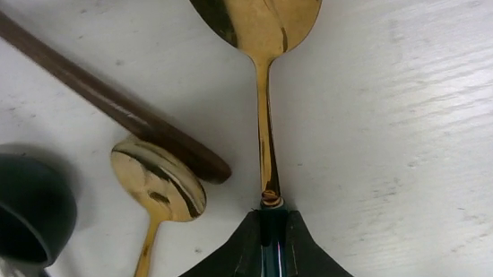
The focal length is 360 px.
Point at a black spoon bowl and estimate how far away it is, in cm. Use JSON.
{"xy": [31, 206], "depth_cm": 12.4}
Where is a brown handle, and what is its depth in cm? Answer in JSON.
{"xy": [117, 104], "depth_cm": 12.0}
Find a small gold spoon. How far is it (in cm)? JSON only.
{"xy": [160, 186], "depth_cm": 12.8}
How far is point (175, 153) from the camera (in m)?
0.129
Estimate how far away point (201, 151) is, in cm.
13.0
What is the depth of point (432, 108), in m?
0.118
